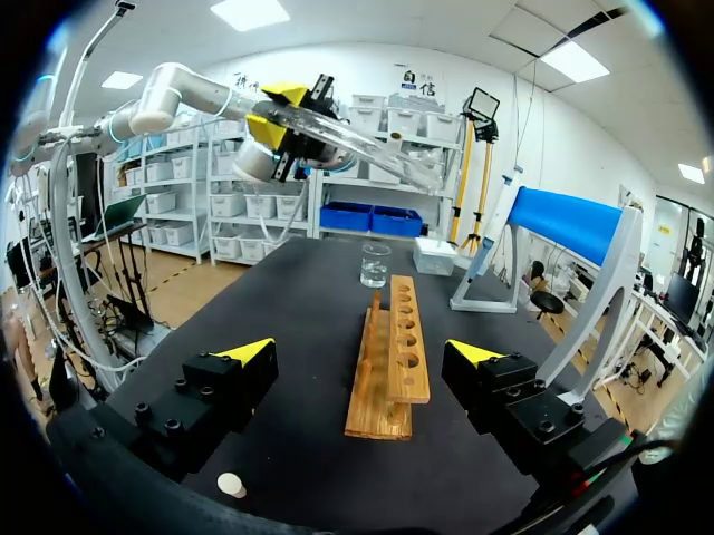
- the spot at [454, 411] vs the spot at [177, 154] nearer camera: The spot at [454, 411]
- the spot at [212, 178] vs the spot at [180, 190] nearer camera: The spot at [212, 178]
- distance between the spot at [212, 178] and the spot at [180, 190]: 1.14 meters
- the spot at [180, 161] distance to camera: 1.82 meters
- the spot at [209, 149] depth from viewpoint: 1.81 meters
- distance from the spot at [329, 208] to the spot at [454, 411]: 2.03 meters
